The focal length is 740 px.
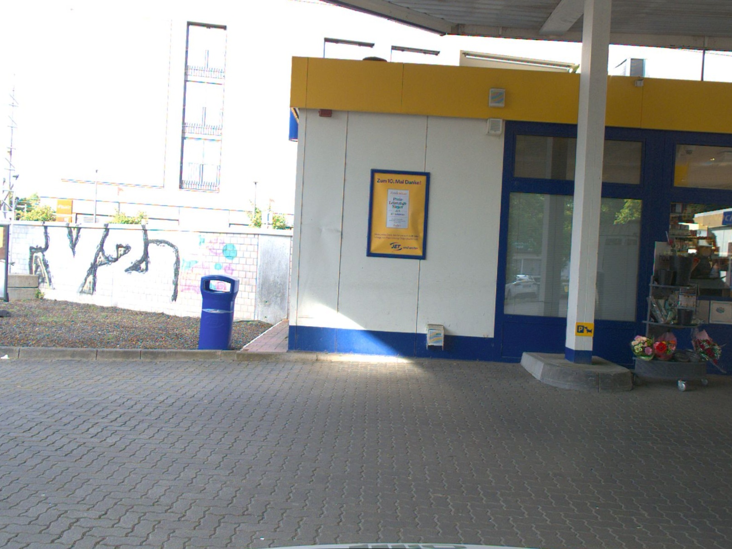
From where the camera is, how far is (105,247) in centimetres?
1683

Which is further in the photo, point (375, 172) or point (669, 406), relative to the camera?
point (375, 172)

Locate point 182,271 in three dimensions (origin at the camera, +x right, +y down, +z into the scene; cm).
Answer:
(-382, -5, 1538)

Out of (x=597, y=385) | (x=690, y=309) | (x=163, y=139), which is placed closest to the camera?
(x=597, y=385)

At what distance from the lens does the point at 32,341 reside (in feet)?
32.5

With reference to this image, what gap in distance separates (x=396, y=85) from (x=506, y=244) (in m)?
2.33

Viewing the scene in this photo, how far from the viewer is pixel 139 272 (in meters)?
16.2

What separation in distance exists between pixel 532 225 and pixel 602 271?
3.42 feet

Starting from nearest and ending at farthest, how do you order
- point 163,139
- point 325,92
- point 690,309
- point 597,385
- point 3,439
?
point 3,439 → point 597,385 → point 690,309 → point 325,92 → point 163,139

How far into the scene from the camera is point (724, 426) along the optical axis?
664cm

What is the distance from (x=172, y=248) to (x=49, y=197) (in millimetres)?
25428

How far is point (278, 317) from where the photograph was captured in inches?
555

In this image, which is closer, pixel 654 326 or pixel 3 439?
pixel 3 439

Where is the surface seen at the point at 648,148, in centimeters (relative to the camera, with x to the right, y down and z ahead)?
(355, -151, 924)

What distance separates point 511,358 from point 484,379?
4.05 ft

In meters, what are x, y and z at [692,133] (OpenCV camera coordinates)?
(4.10, -1.69, 9.24)

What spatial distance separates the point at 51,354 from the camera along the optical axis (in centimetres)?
928

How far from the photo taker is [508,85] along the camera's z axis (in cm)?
912

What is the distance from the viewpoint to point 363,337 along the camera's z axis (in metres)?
9.28

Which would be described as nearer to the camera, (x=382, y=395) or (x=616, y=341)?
(x=382, y=395)

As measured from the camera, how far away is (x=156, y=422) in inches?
247

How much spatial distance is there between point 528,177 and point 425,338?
232 centimetres

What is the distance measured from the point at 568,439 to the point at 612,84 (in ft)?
16.1
